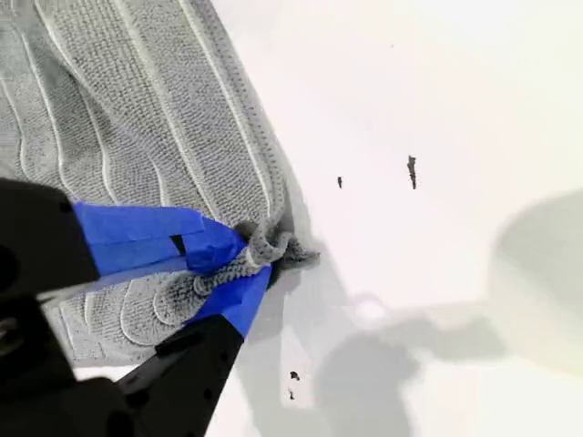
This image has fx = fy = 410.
Operator: Tell me if point (307, 129) is nearer to the camera than 0.07m. Return a boolean.
Robot: false
Operator: Depth order question: does point (401, 330) come after point (521, 238) going away from the camera? Return a boolean.
Robot: true
Operator: Using depth, how far is point (189, 128) from point (475, 418)?
Robot: 0.136m
